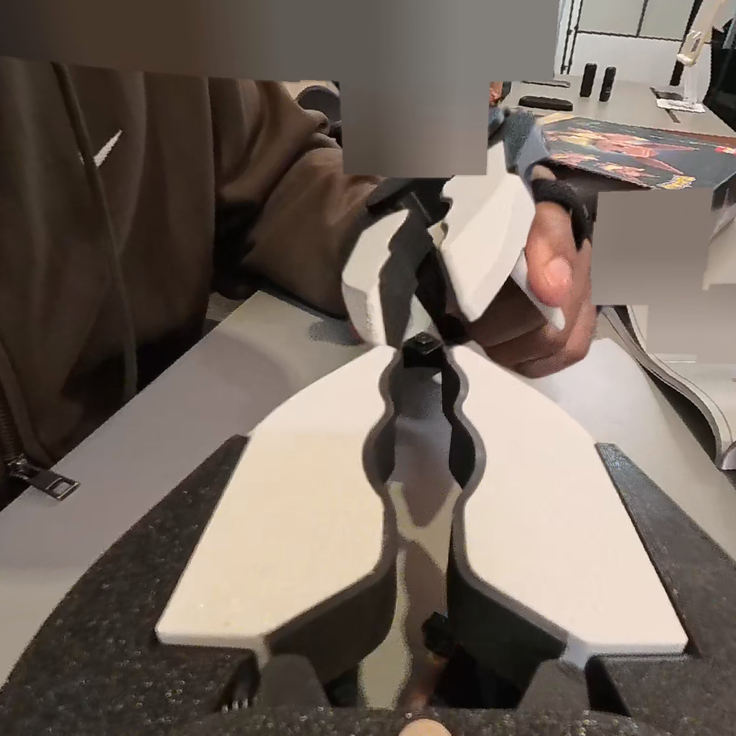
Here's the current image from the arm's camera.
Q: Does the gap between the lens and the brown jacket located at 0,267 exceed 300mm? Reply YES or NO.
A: NO
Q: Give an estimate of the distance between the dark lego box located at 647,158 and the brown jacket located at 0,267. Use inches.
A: 21.7
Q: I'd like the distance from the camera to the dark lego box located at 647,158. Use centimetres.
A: 52.1
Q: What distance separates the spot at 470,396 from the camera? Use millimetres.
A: 106
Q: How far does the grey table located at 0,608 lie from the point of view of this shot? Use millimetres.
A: 214
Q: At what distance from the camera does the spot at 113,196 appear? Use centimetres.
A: 27.6
